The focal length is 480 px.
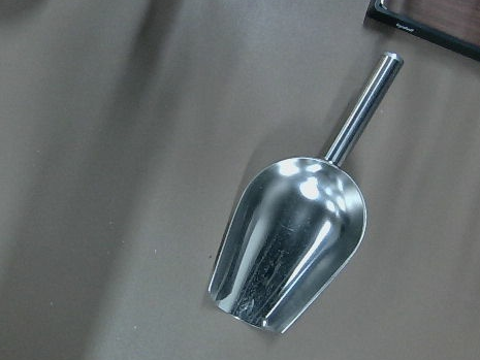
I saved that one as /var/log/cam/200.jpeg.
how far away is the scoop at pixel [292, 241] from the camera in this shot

38.1 centimetres

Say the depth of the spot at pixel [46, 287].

38.1 centimetres

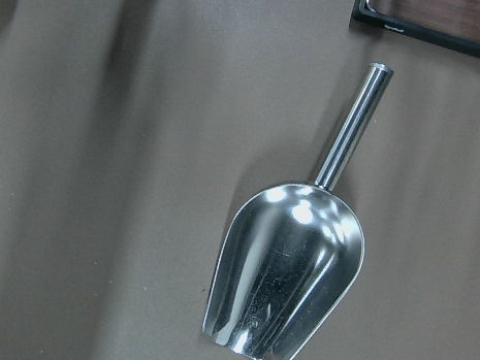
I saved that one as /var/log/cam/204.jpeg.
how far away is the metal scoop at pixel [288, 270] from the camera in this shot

35.9 centimetres

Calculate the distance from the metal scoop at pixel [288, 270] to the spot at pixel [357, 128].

11.5 centimetres

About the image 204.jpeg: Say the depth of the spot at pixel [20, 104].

35.8 centimetres

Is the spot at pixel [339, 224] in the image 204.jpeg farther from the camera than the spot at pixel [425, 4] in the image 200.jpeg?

no

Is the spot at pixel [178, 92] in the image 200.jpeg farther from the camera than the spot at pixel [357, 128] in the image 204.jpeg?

yes

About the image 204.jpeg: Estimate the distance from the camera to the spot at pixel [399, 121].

38.7 centimetres

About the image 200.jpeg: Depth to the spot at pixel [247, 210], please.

37.3 centimetres

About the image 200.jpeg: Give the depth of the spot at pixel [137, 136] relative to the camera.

39.0 centimetres

